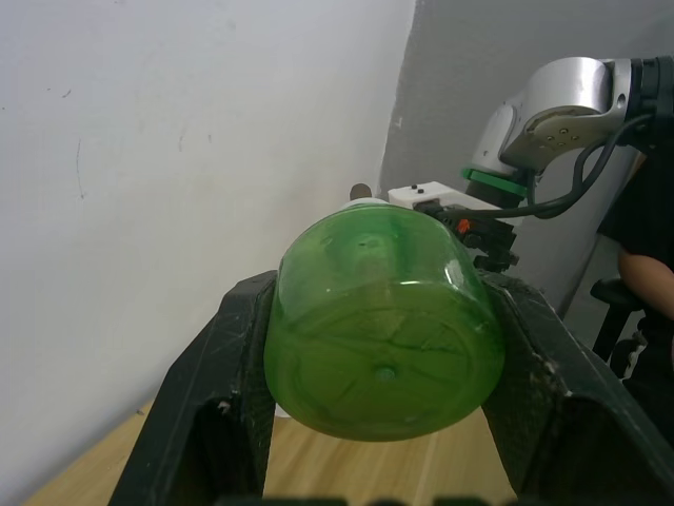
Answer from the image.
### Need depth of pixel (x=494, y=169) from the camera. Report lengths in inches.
about 12.8 inches

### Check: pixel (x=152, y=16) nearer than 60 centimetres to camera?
yes

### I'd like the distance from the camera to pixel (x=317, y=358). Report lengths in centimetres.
about 6.9 centimetres

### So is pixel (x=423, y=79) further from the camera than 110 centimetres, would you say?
no

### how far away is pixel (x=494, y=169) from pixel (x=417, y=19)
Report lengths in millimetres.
about 485 millimetres

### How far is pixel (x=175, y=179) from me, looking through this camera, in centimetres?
about 30.6 centimetres

